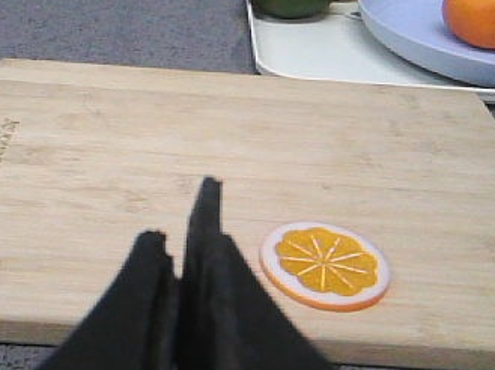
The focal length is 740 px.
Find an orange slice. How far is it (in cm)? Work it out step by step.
Pixel: (319, 263)
Edges: (262, 245), (387, 287)
Size in pixels = sqrt((387 - 262)^2 + (287 - 245)^2) = 132 px
True size ≈ 5.8 cm
Depth = focal length * true size / size in pixels = 740 * 5.8 / 132 = 32.5 cm
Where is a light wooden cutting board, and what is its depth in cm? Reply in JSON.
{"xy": [72, 158], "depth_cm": 40.1}
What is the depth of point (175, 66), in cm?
54.9
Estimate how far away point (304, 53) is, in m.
0.585
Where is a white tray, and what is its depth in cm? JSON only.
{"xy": [327, 47], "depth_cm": 59.7}
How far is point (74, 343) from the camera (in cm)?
8.3
